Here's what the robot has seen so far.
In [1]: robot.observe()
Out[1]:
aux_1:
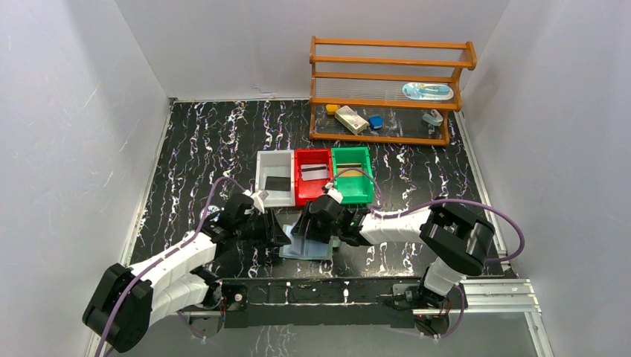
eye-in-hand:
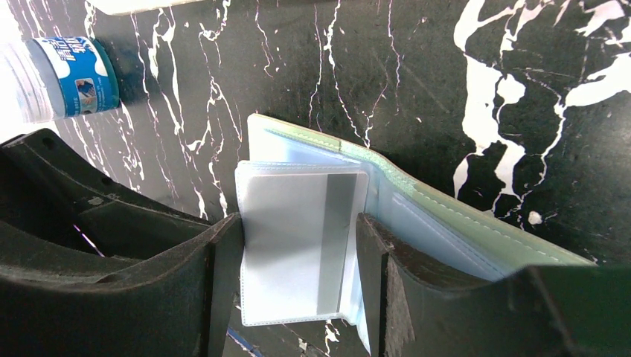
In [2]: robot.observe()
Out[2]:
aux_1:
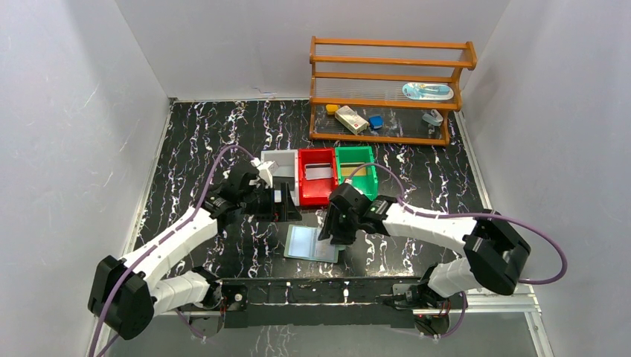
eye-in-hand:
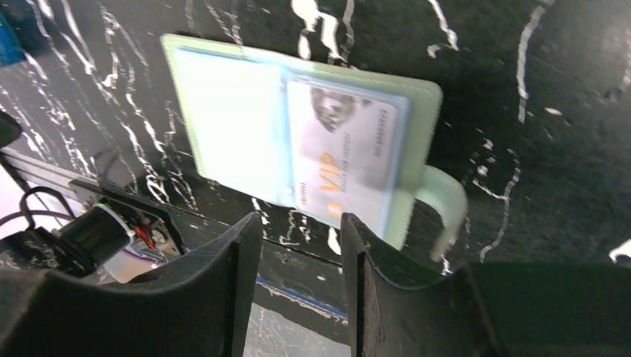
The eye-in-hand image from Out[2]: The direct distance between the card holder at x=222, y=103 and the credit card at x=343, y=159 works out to 84 mm.
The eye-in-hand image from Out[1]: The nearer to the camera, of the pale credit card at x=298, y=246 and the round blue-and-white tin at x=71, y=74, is the pale credit card.
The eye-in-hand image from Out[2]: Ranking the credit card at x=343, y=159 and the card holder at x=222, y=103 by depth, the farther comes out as the card holder.
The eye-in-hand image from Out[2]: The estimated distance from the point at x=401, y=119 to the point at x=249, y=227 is 79 mm.
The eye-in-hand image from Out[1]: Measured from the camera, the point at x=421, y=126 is 121 mm away.
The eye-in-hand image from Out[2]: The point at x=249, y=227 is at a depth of 119 mm.
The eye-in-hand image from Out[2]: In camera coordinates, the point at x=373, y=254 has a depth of 91 mm.
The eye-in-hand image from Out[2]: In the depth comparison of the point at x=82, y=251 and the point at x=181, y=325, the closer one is the point at x=181, y=325.
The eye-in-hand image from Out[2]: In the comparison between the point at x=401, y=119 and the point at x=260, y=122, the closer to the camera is the point at x=401, y=119.
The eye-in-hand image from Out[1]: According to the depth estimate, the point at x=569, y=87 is 89 mm from the camera.
